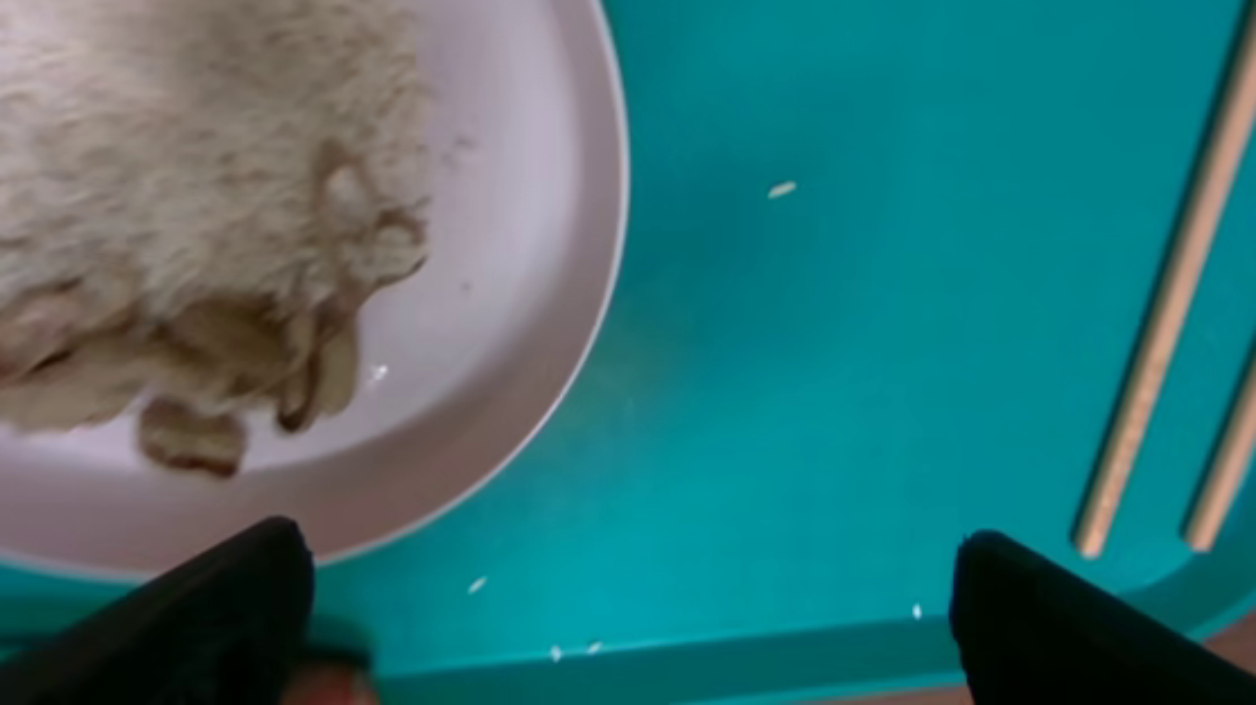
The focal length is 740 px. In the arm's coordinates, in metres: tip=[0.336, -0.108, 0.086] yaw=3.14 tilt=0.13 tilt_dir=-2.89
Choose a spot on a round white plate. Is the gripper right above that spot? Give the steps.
Round white plate: at (480, 331)
Spot straight below the gripper: (591, 328)
Error right in the picture ≈ -0.025 m
Error up in the picture ≈ -0.006 m
Picture right, in the arm's axes = (cos(yaw), sin(yaw)) = (cos(3.14), sin(3.14)) = (-1.000, 0.002)
Picture up, in the arm's axes = (-sin(yaw), cos(yaw)) = (-0.002, -1.000)
Move = error right * picture right + error up * picture up = -0.025 * (-1.000, 0.002) + (-0.006) * (-0.002, -1.000) = (0.025, 0.006) m
Target = tip + move = (0.336, -0.108) + (0.025, 0.006) = (0.361, -0.102) m
Distance to move = sqrt(0.025^2 + 0.006^2) = 0.026 m
Lined up (within 0.02 m)? 0.026 >= 0.02, so no
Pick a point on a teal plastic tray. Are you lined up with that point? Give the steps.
Teal plastic tray: at (931, 53)
Spot straight below the gripper: (591, 328)
Error right in the picture ≈ 0.075 m
Error up in the picture ≈ 0.054 m
Picture right, in the arm's axes = (cos(yaw), sin(yaw)) = (cos(3.14), sin(3.14)) = (-1.000, 0.002)
Picture up, in the arm's axes = (-sin(yaw), cos(yaw)) = (-0.002, -1.000)
Move = error right * picture right + error up * picture up = 0.075 * (-1.000, 0.002) + 0.054 * (-0.002, -1.000) = (-0.075, -0.054) m
Target = tip + move = (0.336, -0.108) + (-0.075, -0.054) = (0.261, -0.162) m
Distance to move = sqrt((-0.075)^2 + (-0.054)^2) = 0.092 m
Lined up (within 0.02 m)? 0.092 >= 0.02, so no
